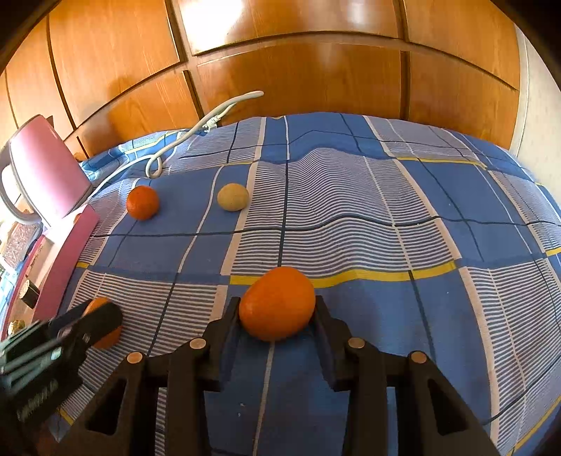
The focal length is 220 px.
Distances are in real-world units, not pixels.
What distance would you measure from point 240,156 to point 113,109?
0.376m

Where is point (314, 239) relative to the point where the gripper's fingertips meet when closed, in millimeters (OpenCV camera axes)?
(27, -40, 24)

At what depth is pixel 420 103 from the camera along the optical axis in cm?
27.9

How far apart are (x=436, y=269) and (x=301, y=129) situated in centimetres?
25.9

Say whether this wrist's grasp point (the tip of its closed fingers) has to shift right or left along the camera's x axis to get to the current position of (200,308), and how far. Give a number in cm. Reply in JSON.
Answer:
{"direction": "left", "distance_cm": 5.1}

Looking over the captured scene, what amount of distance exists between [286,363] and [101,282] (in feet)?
0.618

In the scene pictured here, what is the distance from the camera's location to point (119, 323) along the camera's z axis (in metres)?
0.114

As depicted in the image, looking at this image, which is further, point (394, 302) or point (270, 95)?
point (270, 95)

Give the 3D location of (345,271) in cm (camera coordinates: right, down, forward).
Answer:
(4.3, 1.7, 13.0)

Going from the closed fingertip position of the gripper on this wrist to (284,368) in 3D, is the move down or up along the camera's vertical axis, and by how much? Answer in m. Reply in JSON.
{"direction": "down", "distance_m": 0.028}

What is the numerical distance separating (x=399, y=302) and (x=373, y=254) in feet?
0.123

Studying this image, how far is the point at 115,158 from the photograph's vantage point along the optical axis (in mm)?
377

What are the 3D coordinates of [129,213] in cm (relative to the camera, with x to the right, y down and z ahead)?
(-16.2, -3.5, 19.8)

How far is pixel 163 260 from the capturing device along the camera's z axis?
0.548ft

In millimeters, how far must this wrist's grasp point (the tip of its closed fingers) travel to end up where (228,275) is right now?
43

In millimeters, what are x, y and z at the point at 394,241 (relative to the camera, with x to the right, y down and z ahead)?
(87, -2, 142)

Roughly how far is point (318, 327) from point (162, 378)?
0.235ft

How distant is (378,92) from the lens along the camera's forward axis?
11.23 inches

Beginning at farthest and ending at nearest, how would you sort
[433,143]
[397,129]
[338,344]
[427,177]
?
1. [397,129]
2. [433,143]
3. [427,177]
4. [338,344]

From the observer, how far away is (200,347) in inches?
2.92

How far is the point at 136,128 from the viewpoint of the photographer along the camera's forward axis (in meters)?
0.354

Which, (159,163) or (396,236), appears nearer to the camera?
(396,236)

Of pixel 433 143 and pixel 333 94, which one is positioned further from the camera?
pixel 333 94

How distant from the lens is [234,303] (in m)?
0.111

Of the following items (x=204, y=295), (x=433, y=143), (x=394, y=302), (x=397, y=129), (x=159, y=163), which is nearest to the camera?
(x=394, y=302)

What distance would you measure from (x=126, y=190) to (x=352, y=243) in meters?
0.301

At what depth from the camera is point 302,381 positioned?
3.66 inches
